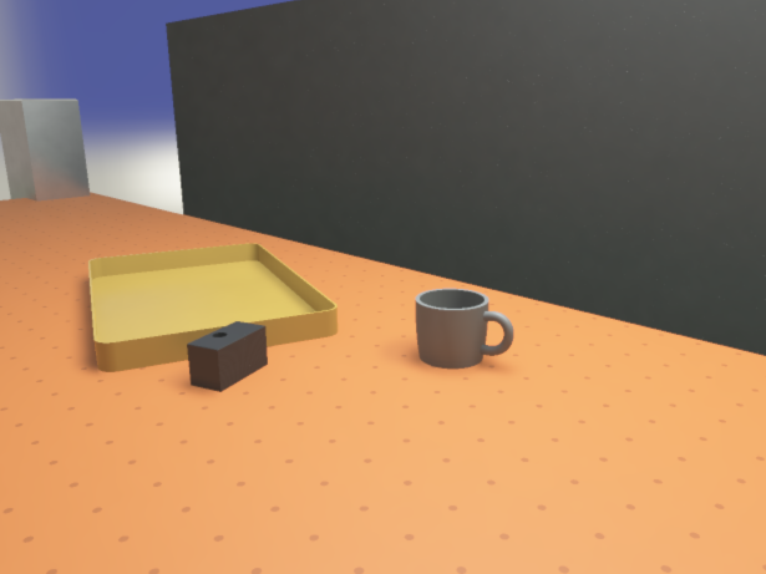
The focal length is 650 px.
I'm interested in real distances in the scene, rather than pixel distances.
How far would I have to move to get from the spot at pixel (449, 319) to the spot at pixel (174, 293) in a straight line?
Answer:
43.9 cm
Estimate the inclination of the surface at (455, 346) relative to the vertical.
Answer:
5 degrees
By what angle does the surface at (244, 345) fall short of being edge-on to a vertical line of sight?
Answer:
1 degree
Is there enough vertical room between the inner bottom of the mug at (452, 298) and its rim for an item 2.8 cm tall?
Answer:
Yes
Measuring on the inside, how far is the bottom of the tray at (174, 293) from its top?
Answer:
2.8 cm
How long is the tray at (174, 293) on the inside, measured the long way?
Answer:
38.2 cm
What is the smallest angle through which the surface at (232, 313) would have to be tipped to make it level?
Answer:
0 degrees
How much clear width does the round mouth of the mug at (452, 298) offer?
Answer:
6.5 cm
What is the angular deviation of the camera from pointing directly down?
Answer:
74 degrees
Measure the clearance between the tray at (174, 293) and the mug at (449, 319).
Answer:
10.5 cm
